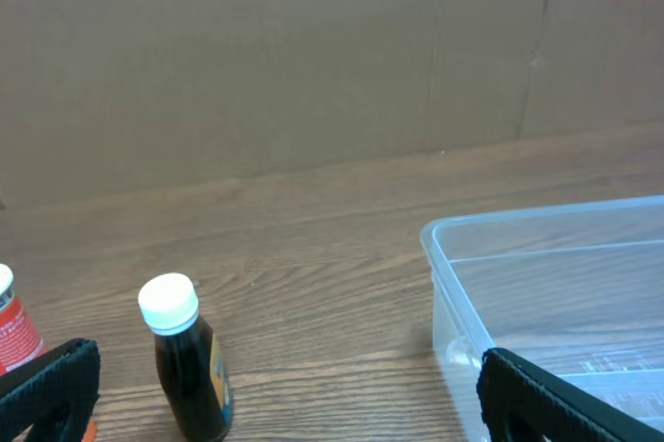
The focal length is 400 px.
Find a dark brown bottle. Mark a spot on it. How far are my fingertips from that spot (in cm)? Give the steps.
Where the fingertips would meet: at (284, 363), depth ≈ 9.5 cm
Dark brown bottle: at (189, 360), depth ≈ 22.0 cm
Ahead = object depth − fingertip depth = 22.0 − 9.5 = 12.5 cm
Right of the fingertips ≈ -5.4 cm
Down from the fingertips ≈ 4.3 cm
Straight-line distance = √(ahead² + right² + down²) = √(12.5² + (-5.4)² + 4.3²) = 14.3 cm
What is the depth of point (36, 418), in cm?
7.3
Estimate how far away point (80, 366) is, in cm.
8.7
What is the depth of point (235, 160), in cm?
60.4
